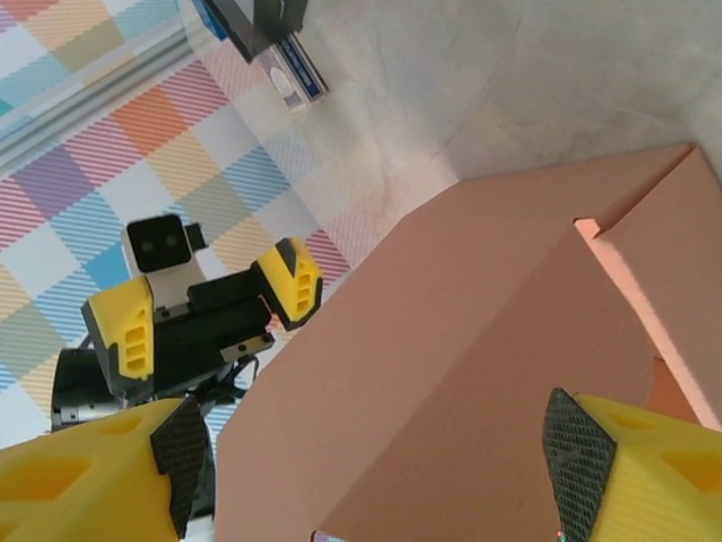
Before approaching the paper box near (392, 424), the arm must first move 0.005 meters to the right and 0.029 meters down.
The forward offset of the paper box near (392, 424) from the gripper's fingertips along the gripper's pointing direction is 0.027 meters.
